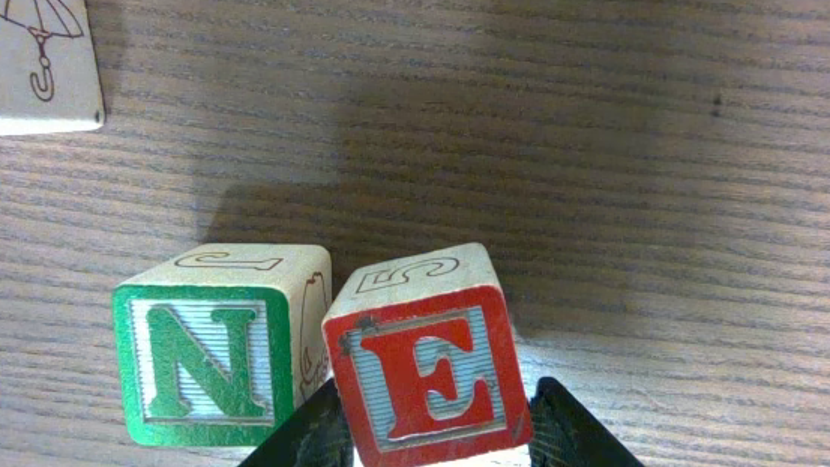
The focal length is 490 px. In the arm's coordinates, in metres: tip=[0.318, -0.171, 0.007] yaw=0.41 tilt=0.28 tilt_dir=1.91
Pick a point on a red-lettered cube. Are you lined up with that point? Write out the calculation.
Red-lettered cube: at (419, 337)
Going straight down, the gripper lands at: (433, 405)
Gap right in the image ≈ -0.002 m
Gap up in the image ≈ 0.020 m
Image right, in the arm's axes = (cos(yaw), sin(yaw)) = (cos(0.41), sin(0.41)) = (0.917, 0.399)
Image up, in the arm's axes = (-sin(yaw), cos(yaw)) = (-0.399, 0.917)
Move = gap right × image right + gap up × image up = -0.002 × (0.917, 0.399) + 0.020 × (-0.399, 0.917) = (-0.010, 0.018) m
Target = tip + move = (0.318, -0.171) + (-0.010, 0.018) = (0.308, -0.153) m
Distance to move = √((-0.010)² + 0.018²) = 0.021 m
Lined up (within 0.02 m)? 0.021 ≥ 0.02, so no
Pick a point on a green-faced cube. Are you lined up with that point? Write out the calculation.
Green-faced cube: at (218, 314)
Going straight down, the gripper lands at: (433, 405)
Gap right in the image ≈ -0.034 m
Gap up in the image ≈ 0.024 m
Image right, in the arm's axes = (cos(yaw), sin(yaw)) = (cos(0.41), sin(0.41)) = (0.917, 0.399)
Image up, in the arm's axes = (-sin(yaw), cos(yaw)) = (-0.399, 0.917)
Move = gap right × image right + gap up × image up = -0.034 × (0.917, 0.399) + 0.024 × (-0.399, 0.917) = (-0.041, 0.008) m
Target = tip + move = (0.318, -0.171) + (-0.041, 0.008) = (0.277, -0.163) m
Distance to move = √((-0.041)² + 0.008²) = 0.042 m
Lined up (within 0.02 m)? 0.042 ≥ 0.02, so no
